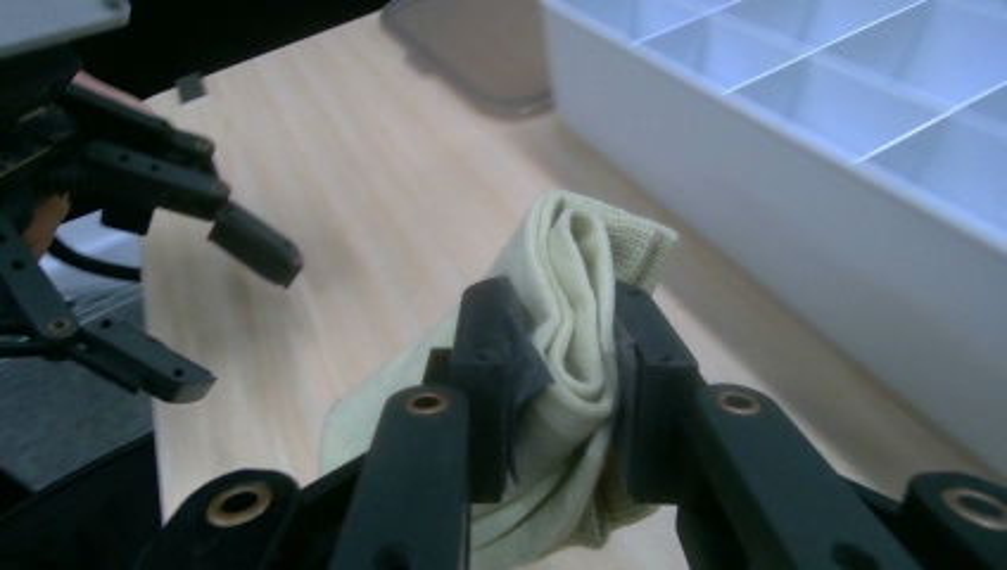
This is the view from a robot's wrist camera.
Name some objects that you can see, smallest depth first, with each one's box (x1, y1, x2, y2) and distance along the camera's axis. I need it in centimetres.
- white plastic compartment box: [544, 0, 1007, 475], 23.1 cm
- clear plastic lid: [382, 0, 551, 116], 37.4 cm

